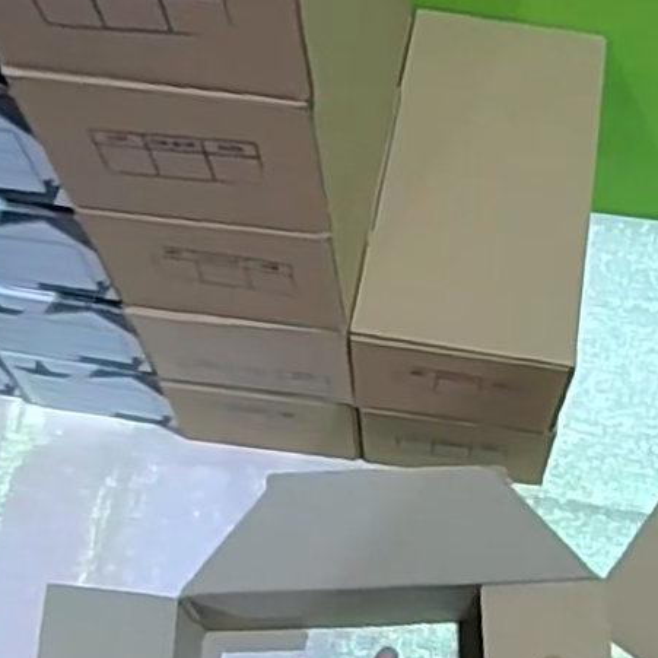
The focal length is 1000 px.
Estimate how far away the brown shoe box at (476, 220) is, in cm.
68.2
